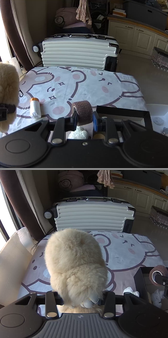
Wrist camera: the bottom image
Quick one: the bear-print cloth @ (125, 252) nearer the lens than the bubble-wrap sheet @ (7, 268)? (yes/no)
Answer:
No
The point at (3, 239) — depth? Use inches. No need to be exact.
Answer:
Maybe 15 in.
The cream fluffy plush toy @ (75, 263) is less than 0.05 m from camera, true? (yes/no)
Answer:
No
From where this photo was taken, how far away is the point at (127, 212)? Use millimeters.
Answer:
Estimated at 486 mm.
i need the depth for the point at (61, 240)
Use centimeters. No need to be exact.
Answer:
It's 11 cm away.
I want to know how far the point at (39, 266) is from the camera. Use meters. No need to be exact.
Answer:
That's 0.42 m.
